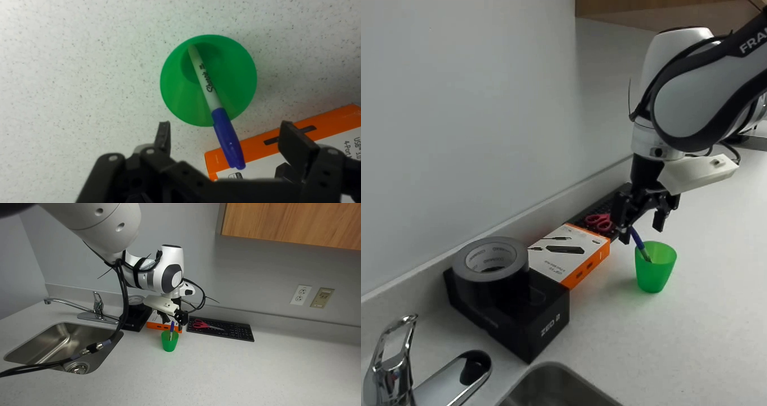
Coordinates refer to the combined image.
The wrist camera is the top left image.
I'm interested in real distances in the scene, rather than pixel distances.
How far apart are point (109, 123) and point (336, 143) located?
0.267 m

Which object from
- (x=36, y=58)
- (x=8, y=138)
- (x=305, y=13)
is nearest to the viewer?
(x=305, y=13)

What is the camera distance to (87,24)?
0.762 ft

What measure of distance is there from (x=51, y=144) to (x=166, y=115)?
165 mm

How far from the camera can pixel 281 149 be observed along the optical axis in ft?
0.520

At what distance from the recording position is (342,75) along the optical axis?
24.9cm

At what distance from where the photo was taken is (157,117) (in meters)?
0.275

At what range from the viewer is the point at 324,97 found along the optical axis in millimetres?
259

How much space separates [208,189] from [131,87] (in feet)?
0.649

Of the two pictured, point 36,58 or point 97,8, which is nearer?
point 97,8

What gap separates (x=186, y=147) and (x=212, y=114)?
0.126m

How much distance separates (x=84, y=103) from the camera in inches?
10.57

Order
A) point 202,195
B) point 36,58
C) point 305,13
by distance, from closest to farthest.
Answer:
point 202,195
point 305,13
point 36,58

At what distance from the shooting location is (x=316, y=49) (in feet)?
0.782

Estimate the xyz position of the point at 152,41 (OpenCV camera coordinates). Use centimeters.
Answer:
(-3.1, -6.6, 23.8)

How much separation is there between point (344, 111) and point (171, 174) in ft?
0.842

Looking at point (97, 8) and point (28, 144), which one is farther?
point (28, 144)

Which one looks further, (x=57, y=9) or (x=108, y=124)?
(x=108, y=124)

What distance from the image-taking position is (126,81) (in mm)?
257

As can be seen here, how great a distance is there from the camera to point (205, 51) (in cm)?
23.2

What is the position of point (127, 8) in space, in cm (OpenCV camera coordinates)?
(-5.5, -9.7, 22.5)

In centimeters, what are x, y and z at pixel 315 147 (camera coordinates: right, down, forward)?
(7.8, 2.7, 12.3)

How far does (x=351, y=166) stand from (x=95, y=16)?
0.811ft
